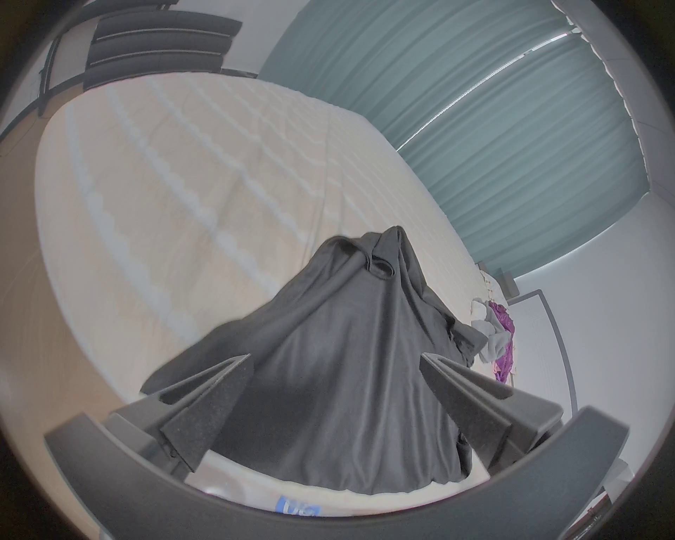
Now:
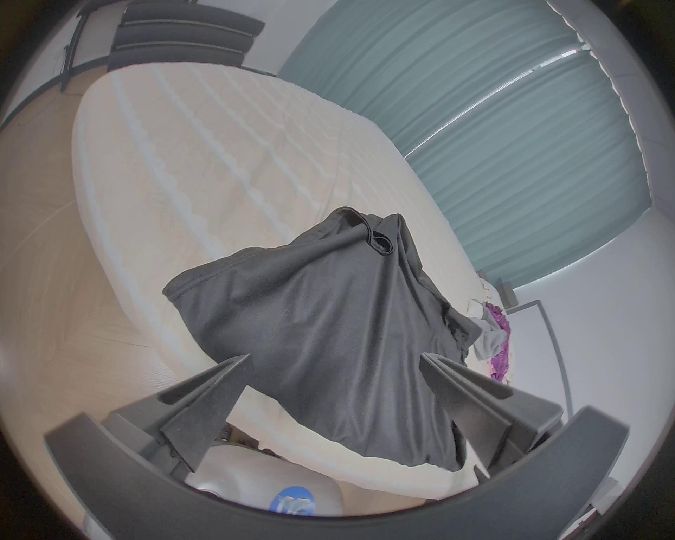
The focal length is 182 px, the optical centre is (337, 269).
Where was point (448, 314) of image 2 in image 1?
[454, 328]
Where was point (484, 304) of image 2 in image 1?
[487, 303]
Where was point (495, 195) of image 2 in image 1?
[492, 185]
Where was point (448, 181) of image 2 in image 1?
[443, 172]
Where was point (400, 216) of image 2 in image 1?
[400, 228]
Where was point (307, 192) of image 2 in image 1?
[291, 220]
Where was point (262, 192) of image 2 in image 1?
[234, 234]
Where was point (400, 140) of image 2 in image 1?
[392, 132]
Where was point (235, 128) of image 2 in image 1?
[199, 150]
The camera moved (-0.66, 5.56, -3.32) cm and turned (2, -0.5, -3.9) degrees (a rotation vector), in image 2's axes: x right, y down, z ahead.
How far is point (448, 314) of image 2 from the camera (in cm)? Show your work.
Same point in image 1: (454, 328)
Lens distortion: too large to triangulate
Estimated depth ≈ 37.8 cm
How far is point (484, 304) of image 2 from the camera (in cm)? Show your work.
Same point in image 1: (487, 303)
Lens distortion: too large to triangulate
Estimated depth ≈ 65.0 cm
